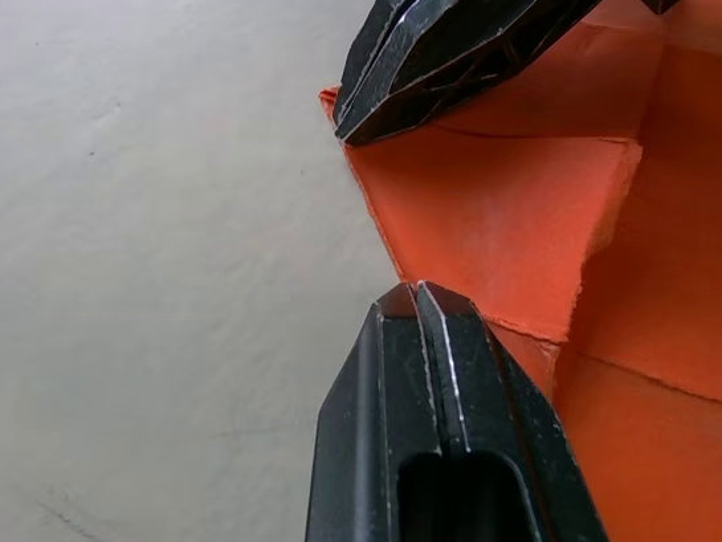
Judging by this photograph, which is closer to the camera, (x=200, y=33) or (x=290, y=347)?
(x=290, y=347)

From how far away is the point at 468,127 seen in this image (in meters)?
0.120

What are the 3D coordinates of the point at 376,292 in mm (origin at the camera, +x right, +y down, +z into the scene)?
(3, 4, 108)

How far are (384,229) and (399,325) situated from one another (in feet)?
0.138

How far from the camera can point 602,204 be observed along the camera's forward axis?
4.15 inches

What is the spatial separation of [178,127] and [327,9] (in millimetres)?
53

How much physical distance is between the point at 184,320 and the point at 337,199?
0.137 feet

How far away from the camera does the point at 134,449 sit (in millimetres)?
99

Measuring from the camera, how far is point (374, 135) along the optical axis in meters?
0.118

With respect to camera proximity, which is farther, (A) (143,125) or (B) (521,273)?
(A) (143,125)

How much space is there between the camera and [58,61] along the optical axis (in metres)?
0.143

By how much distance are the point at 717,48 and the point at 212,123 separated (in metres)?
0.124

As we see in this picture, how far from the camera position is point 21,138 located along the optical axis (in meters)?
0.133

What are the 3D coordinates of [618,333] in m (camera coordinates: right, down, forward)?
(0.048, 0.012, 0.096)

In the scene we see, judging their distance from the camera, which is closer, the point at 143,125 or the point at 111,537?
the point at 111,537

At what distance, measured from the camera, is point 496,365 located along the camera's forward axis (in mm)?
68

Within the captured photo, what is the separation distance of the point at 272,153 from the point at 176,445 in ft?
0.222

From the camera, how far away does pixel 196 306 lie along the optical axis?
0.110m

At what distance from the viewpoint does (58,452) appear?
100 millimetres

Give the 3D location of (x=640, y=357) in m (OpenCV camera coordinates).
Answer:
(0.051, 0.016, 0.094)

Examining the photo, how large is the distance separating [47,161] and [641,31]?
0.150m
